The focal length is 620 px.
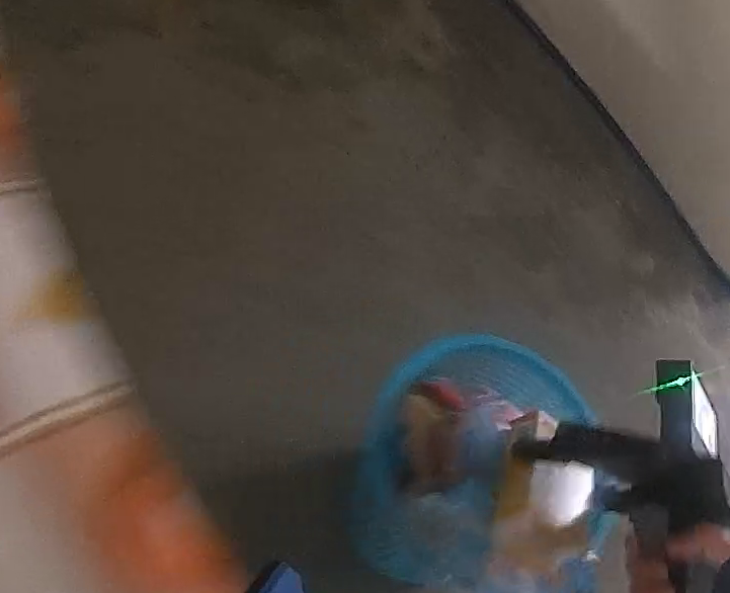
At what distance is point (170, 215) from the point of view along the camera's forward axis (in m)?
0.791

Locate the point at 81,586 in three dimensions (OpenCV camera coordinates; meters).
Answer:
(-0.089, 0.079, 0.157)

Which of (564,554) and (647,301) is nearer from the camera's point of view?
(564,554)

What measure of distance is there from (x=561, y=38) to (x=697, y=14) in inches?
13.32

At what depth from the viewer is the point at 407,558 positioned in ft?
1.809

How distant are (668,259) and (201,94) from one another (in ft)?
3.022

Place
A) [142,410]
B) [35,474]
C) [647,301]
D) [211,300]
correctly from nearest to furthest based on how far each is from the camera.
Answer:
[35,474]
[142,410]
[211,300]
[647,301]

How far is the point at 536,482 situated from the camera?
0.444 metres

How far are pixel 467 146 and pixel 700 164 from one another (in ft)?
1.721

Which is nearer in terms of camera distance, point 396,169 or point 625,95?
point 396,169

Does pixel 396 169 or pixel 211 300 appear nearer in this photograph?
pixel 211 300

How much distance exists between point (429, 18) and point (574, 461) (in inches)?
43.09

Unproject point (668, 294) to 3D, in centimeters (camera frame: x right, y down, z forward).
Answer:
(57.3, -1.6, 108.8)

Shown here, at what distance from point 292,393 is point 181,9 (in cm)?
72.5

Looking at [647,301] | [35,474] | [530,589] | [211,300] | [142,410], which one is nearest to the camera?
[35,474]

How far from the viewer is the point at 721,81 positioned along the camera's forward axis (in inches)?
42.01

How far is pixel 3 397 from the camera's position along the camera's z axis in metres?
0.177

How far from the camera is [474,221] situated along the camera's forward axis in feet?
3.218

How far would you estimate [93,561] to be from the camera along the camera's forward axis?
163 millimetres

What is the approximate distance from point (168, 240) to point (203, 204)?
0.239 feet

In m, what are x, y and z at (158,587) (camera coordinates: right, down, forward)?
(-0.068, 0.084, 0.169)

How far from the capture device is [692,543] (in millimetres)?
341

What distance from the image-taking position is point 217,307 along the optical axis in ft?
2.461
